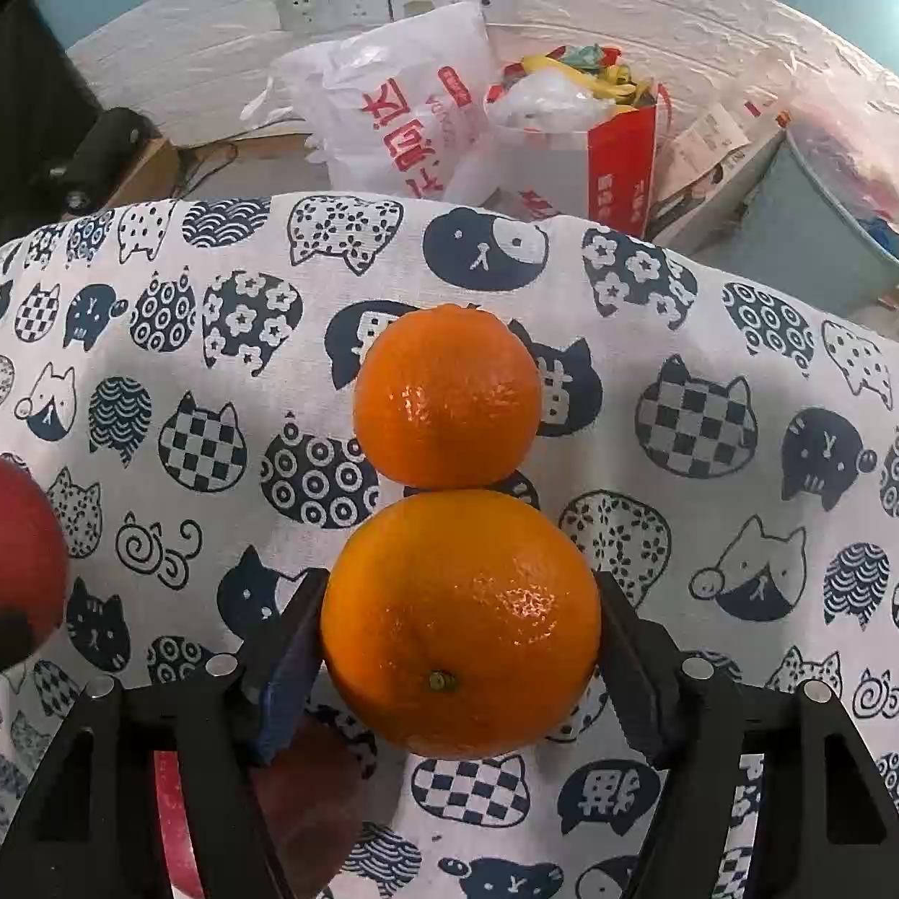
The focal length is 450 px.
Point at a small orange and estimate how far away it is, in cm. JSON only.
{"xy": [447, 395], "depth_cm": 9.5}
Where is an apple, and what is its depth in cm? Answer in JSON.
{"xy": [307, 796], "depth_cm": 8.1}
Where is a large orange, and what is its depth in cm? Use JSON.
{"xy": [459, 613], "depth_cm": 7.9}
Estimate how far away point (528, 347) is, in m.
0.129
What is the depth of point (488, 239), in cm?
12.7
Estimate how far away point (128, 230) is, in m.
0.140
